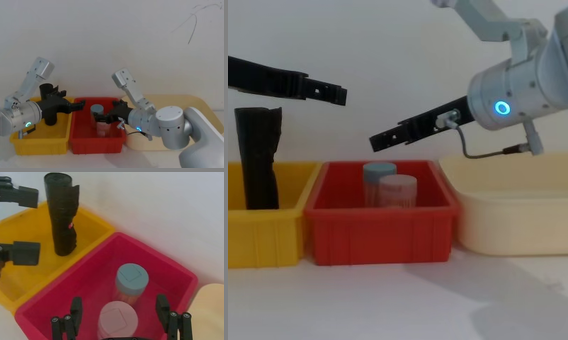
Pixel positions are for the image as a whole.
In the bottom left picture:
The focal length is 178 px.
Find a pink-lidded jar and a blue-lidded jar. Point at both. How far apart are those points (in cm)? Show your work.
Pink-lidded jar: at (118, 320), depth ≈ 23.1 cm
Blue-lidded jar: at (131, 280), depth ≈ 27.0 cm
Offset across the image ≈ 5.4 cm
Depth offset = 27.0 - 23.1 = 3.9 cm
Distance = √(offset across the image² + depth offset²) = √(5.4² + 3.9²) = 6.7 cm
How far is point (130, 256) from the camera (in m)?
0.382
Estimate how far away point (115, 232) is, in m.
0.382
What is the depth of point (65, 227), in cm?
33.7
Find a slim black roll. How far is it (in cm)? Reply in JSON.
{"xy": [61, 215], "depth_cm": 31.3}
